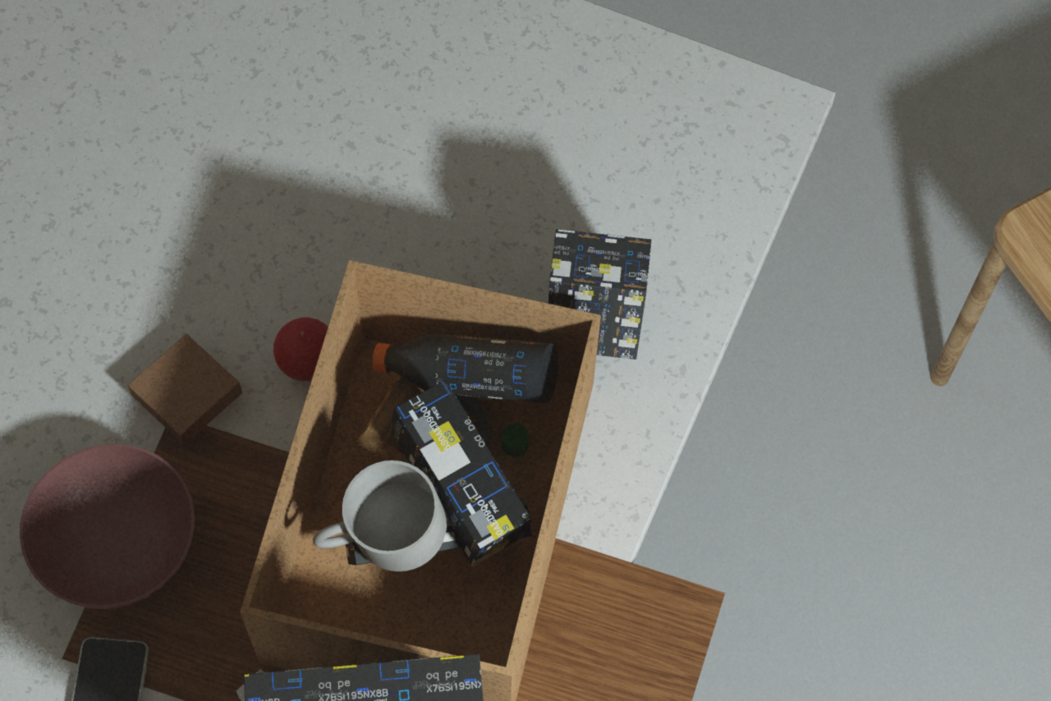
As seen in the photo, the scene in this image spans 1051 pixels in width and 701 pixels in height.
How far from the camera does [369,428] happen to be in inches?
80.29

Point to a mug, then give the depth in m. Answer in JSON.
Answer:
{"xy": [390, 517], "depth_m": 1.974}

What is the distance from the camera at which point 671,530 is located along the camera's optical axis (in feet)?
9.535

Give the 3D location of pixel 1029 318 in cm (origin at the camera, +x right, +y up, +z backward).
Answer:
(76.2, 4.8, -305.7)

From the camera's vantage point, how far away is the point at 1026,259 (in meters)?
2.579

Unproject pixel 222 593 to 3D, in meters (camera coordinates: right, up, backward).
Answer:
(-0.309, -0.249, -2.067)

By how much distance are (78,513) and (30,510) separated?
0.194ft

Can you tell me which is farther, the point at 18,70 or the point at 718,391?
the point at 718,391

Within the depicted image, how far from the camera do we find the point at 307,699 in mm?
1686

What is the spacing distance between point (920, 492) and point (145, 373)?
1.273 meters

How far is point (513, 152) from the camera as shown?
7.520 feet

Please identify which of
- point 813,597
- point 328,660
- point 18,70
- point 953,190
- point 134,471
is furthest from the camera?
point 953,190

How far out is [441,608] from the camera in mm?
2060

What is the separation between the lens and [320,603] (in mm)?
2061

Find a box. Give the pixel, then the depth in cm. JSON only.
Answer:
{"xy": [460, 471], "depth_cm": 195.2}

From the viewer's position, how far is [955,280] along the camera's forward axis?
3083 millimetres

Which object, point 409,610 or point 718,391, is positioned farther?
point 718,391

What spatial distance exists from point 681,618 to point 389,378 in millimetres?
404

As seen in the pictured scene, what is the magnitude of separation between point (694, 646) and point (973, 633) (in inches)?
36.46
